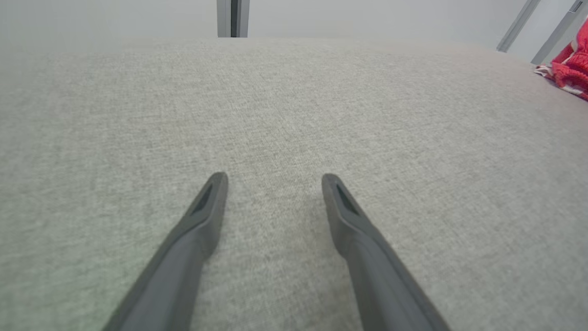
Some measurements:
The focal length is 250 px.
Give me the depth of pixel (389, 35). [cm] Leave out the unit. 71.6
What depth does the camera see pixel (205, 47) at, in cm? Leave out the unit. 19.9
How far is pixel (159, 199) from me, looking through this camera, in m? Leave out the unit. 0.098
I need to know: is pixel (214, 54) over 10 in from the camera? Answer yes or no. No
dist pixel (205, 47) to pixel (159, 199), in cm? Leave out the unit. 14.9
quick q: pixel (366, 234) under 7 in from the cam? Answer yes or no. Yes
